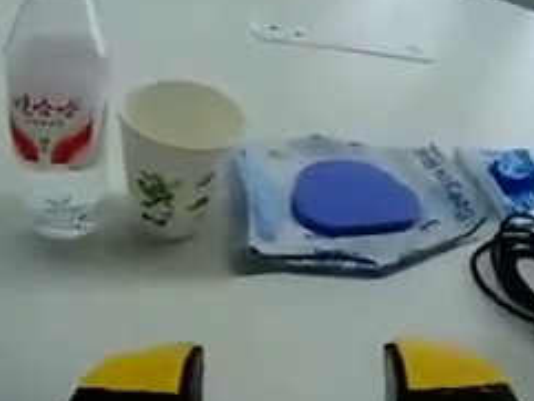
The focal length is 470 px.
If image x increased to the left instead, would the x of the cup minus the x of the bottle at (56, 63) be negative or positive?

negative

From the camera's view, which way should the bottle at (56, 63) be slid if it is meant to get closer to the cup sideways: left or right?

right

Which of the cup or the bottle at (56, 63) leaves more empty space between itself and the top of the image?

the cup

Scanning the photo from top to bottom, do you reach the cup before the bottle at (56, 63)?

no

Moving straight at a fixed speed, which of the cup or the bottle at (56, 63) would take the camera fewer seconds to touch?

the bottle

